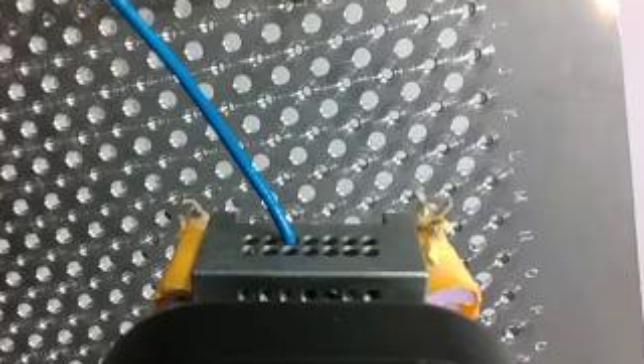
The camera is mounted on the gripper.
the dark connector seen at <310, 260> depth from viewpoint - 11.0 centimeters
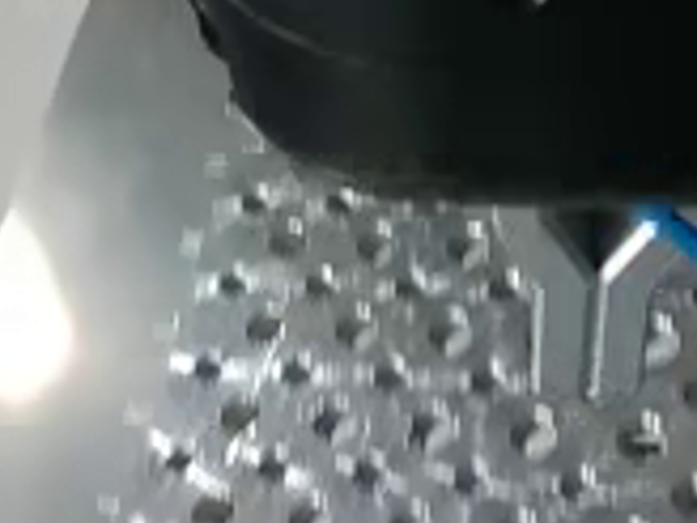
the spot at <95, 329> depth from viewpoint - 27.9 centimeters
